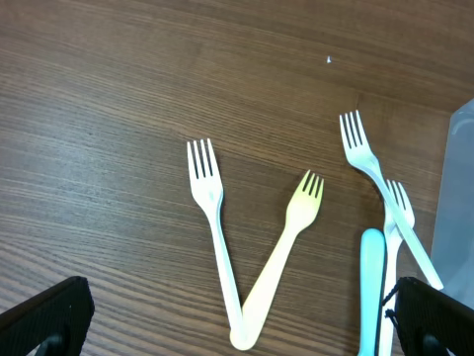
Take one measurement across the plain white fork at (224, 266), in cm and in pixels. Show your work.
Actual size ≈ 16.5 cm
Opposite edges: (196, 142), (241, 336)
Size in pixels = √((241 - 196)² + (336 - 142)²) = 199 px
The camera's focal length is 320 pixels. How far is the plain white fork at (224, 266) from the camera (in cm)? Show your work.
Depth = focal length · actual size / size in pixels = 320 · 16.5 / 199 = 26.5 cm
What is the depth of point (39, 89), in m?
0.281
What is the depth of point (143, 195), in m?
0.271
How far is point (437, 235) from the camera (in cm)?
29.1
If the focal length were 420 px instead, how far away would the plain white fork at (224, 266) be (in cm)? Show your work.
Depth = focal length · actual size / size in pixels = 420 · 16.5 / 199 = 34.8 cm
